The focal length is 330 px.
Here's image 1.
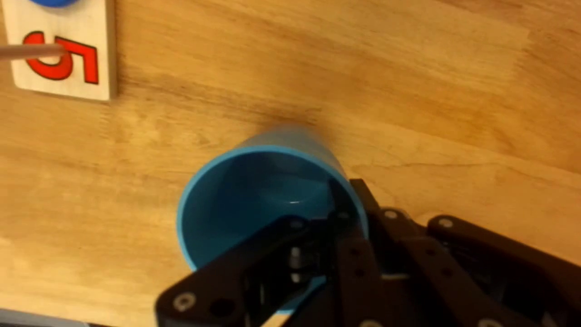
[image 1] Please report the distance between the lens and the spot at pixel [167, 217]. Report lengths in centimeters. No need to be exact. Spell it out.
twenty-five centimetres

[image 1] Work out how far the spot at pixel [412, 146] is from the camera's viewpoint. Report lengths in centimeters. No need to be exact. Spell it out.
twenty-three centimetres

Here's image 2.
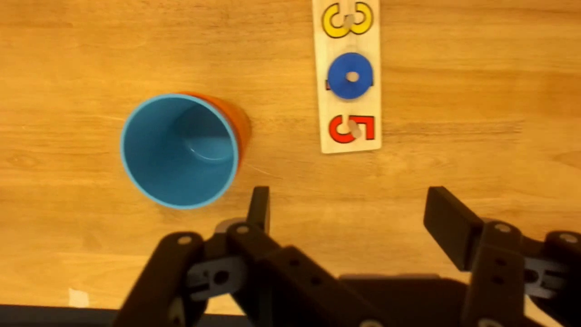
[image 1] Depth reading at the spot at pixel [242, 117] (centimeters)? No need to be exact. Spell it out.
twenty-two centimetres

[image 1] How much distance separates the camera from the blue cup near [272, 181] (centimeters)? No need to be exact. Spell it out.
twenty-two centimetres

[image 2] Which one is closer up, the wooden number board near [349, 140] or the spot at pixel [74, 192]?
the wooden number board near [349, 140]

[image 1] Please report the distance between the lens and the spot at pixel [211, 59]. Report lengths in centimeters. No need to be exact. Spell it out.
twenty-one centimetres

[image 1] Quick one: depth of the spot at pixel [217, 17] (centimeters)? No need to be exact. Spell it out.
twenty centimetres

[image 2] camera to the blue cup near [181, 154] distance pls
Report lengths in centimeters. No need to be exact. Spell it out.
thirty centimetres

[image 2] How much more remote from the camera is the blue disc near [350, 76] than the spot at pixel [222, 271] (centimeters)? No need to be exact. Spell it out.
seventeen centimetres

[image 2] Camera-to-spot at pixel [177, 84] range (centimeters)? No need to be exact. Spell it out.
thirty-one centimetres

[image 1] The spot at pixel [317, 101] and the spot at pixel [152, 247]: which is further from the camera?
the spot at pixel [152, 247]

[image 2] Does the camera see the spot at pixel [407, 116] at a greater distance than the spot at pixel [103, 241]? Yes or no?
no

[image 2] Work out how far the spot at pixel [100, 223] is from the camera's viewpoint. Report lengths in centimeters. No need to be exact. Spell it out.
thirty-six centimetres

